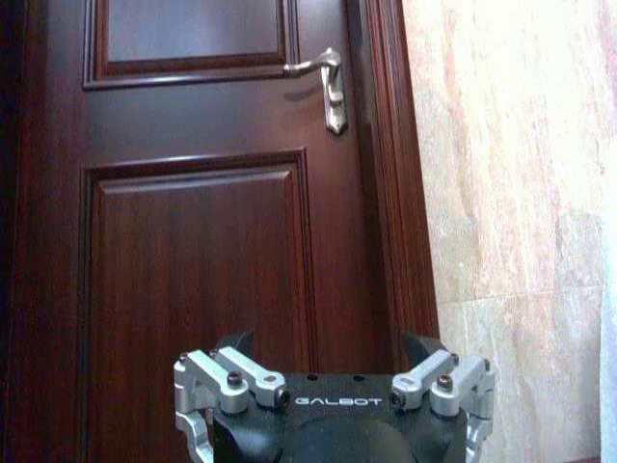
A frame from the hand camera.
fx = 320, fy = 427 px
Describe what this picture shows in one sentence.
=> A robot gripper marked GALBOT is in front of a closed dark reddish-brown paneled door with a metal lever handle, beside a beige stone-like wall.
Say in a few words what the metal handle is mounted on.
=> The dark wooden door
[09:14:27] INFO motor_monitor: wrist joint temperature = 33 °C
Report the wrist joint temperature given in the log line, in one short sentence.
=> The wrist joint temperature is 33 °C.
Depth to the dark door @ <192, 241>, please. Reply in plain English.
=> It's 61 cm away.
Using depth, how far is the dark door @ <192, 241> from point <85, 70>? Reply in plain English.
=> ~35 cm
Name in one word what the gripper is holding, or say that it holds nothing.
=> Nothing
